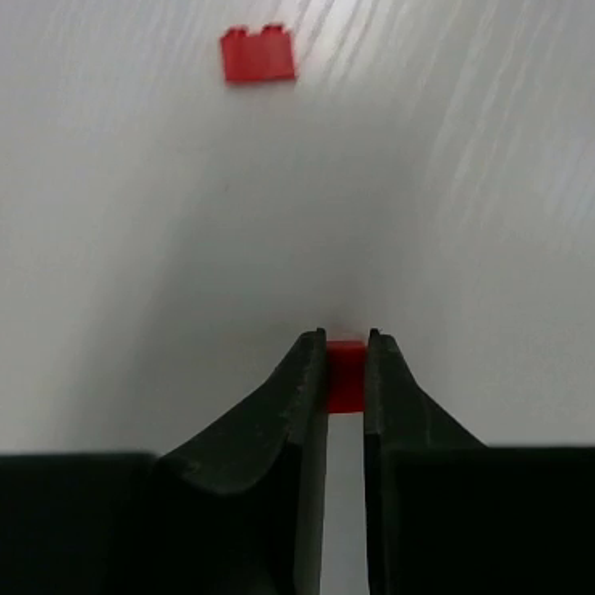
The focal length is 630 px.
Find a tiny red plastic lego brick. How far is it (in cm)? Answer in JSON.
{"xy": [254, 58], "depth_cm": 13.7}
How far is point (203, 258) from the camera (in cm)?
14.7
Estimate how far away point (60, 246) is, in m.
0.143
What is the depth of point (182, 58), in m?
0.137
